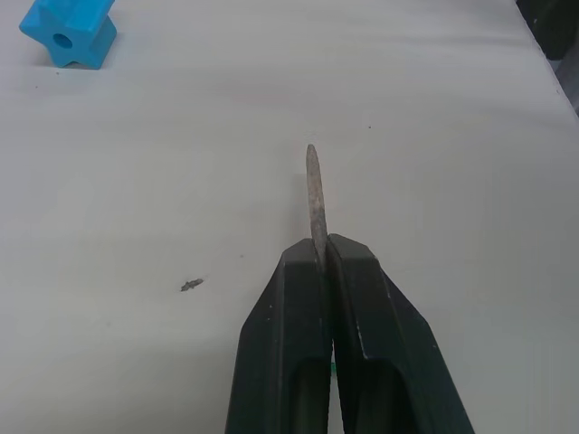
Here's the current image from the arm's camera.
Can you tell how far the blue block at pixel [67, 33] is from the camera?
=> Close to 14.8 cm.
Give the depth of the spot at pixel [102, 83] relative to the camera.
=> Maybe 16.0 cm.
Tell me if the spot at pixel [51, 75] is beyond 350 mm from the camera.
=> Nope
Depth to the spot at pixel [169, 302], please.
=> Roughly 10.6 cm from the viewpoint.
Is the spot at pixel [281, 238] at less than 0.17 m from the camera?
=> Yep
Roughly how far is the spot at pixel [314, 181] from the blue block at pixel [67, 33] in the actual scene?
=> My estimate is 12.5 cm.
